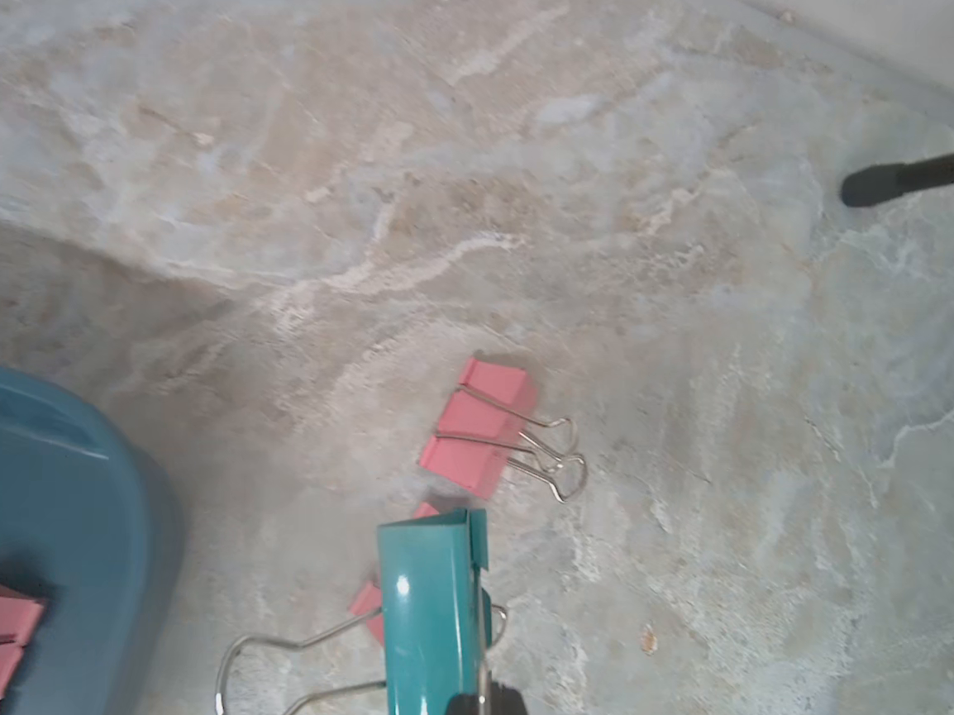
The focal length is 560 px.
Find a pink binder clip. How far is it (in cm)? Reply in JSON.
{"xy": [480, 432], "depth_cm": 22.9}
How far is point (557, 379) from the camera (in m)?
0.257
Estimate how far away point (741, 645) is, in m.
0.250
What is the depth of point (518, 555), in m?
0.242
